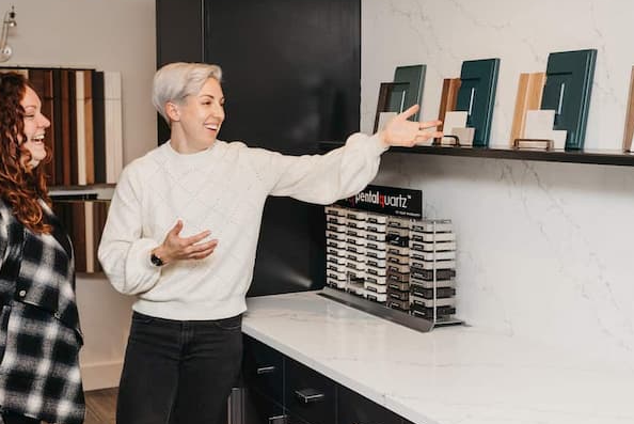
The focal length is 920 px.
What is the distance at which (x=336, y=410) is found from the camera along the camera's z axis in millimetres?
2513

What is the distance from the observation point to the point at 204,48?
3267 mm

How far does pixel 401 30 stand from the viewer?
10.7 feet

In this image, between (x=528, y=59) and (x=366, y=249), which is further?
(x=366, y=249)

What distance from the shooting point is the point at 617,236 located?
7.76 feet

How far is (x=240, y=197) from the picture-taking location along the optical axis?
2.77m

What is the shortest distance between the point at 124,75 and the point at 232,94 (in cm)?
232

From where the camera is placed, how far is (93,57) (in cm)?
533

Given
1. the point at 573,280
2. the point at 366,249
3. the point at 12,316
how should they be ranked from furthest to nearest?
1. the point at 366,249
2. the point at 573,280
3. the point at 12,316

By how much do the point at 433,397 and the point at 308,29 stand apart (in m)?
1.69

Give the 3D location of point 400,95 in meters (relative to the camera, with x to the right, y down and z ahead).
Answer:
(0.29, -0.40, 3.19)

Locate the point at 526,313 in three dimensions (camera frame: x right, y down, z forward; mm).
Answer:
(618, 299, 2722)

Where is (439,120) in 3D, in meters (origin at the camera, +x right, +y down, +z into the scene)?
(0.40, -0.30, 2.97)

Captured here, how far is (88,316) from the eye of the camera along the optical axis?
17.9ft

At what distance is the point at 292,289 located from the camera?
353cm

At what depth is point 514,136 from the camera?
2.63 m

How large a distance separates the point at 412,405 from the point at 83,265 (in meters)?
3.50

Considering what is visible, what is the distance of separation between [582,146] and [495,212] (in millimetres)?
506

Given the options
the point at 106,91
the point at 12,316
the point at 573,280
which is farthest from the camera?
the point at 106,91

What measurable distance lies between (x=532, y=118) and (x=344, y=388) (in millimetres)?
892

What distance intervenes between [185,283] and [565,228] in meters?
1.10

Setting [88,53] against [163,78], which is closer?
[163,78]

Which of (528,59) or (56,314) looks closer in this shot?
(56,314)
